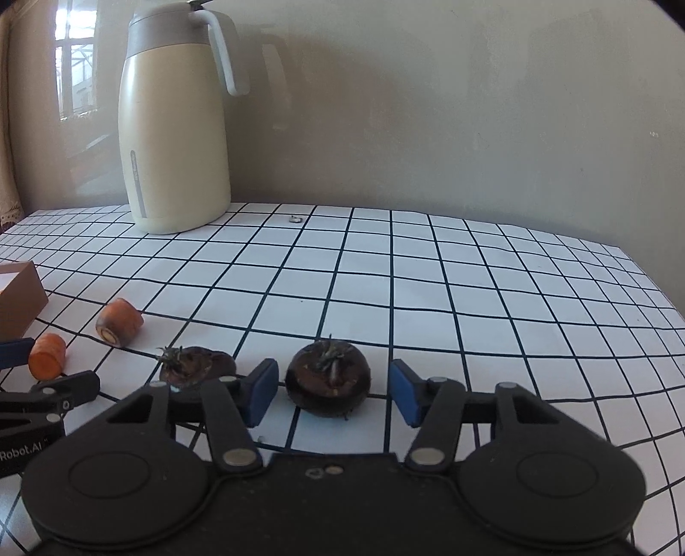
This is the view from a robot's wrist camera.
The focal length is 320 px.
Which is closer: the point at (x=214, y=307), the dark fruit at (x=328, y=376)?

The dark fruit at (x=328, y=376).

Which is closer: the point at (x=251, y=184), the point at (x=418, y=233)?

The point at (x=418, y=233).

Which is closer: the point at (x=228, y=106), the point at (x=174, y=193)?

The point at (x=174, y=193).

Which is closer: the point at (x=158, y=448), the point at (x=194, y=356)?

The point at (x=158, y=448).

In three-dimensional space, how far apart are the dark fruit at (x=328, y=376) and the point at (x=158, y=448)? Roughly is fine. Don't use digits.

Ninety-eight millimetres.

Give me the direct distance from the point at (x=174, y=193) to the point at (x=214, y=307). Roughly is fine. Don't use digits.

One hundred sixty-four millimetres.

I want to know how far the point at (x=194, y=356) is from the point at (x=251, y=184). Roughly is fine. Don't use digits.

Three hundred twenty-four millimetres.

